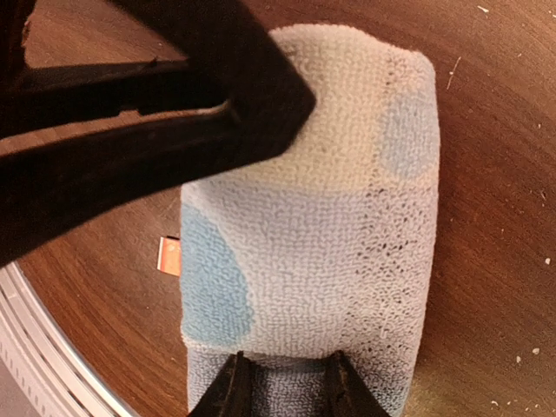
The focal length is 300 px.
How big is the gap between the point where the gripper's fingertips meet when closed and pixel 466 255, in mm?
79

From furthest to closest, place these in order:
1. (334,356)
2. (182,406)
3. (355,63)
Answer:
1. (182,406)
2. (334,356)
3. (355,63)

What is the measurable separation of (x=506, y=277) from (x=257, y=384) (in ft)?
0.34

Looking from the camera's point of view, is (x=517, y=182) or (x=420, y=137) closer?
(x=420, y=137)

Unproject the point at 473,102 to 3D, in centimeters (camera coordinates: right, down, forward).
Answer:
(7.8, -4.3, 9.7)

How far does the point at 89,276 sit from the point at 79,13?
0.633 feet

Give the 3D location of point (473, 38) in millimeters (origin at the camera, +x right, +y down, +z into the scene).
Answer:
(84, -74, 96)

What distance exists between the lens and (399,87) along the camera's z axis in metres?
0.07

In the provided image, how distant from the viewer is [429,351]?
100 mm

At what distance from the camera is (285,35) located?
60 millimetres

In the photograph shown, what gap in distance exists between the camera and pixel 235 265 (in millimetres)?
77

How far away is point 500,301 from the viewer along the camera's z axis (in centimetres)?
9.3

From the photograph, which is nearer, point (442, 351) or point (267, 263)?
point (267, 263)

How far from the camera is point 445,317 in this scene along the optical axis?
99 millimetres

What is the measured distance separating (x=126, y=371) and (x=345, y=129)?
0.17m

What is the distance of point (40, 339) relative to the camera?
156mm

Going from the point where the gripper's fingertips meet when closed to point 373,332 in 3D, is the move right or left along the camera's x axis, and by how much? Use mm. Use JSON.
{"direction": "right", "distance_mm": 25}

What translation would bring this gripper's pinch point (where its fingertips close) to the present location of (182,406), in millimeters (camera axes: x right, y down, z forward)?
(-55, 52, 34)

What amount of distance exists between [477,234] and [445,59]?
0.240 feet

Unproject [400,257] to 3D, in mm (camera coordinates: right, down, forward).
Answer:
(31, 14, 74)

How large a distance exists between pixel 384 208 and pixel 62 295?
19.3 cm

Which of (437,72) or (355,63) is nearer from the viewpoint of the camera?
(355,63)

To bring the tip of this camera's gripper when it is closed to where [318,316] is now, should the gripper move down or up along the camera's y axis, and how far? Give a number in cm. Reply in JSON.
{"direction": "up", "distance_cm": 2.4}

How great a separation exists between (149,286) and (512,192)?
0.17 metres

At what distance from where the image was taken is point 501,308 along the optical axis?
9.3 cm

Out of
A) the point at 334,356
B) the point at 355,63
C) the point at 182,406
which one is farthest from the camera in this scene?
the point at 182,406

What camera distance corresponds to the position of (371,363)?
8.0 cm
